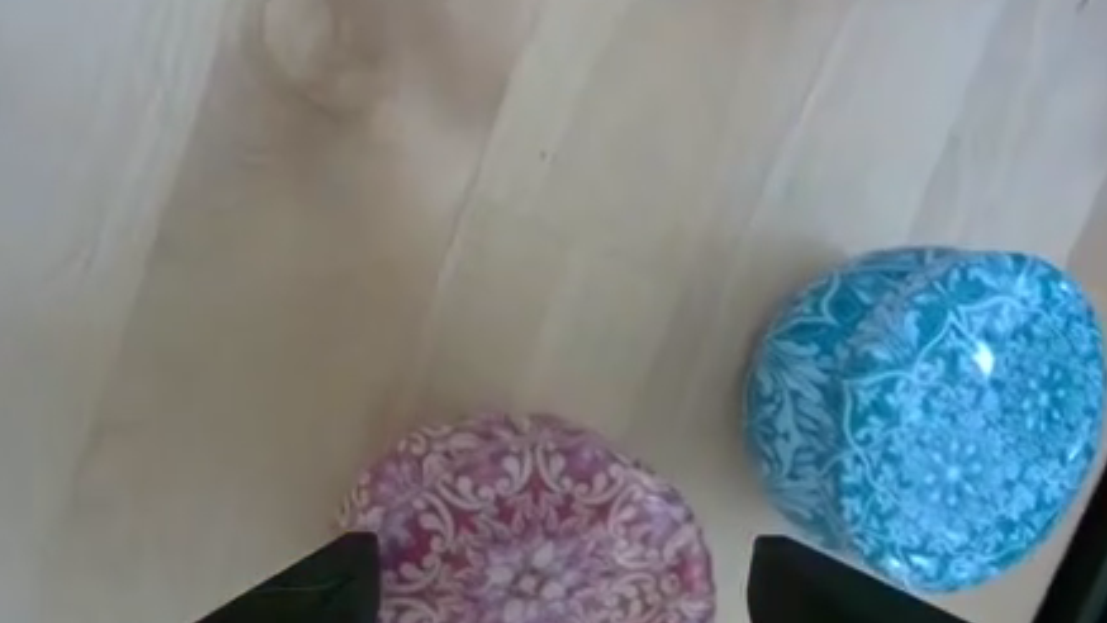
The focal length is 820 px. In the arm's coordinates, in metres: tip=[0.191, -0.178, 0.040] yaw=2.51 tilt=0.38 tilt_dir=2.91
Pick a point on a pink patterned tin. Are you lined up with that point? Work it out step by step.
Pink patterned tin: pixel (530, 606)
Spot straight below the gripper: (544, 555)
Gap right in the image: about -0.002 m
Gap up in the image: about -0.007 m
Image right, in the arm's axes = (cos(yaw), sin(yaw)) = (cos(2.51), sin(2.51)) = (-0.807, 0.590)
Image up, in the arm's axes = (-sin(yaw), cos(yaw)) = (-0.590, -0.807)
Move = gap right * image right + gap up * image up = -0.002 * (-0.807, 0.590) + (-0.007) * (-0.590, -0.807) = (0.006, 0.004) m
New position = tip + move = (0.191, -0.178) + (0.006, 0.004) = (0.197, -0.174) m
Distance to move = sqrt(0.006^2 + 0.004^2) = 0.007 m
Lined up (within 0.02 m)? 0.007 < 0.02, so yes
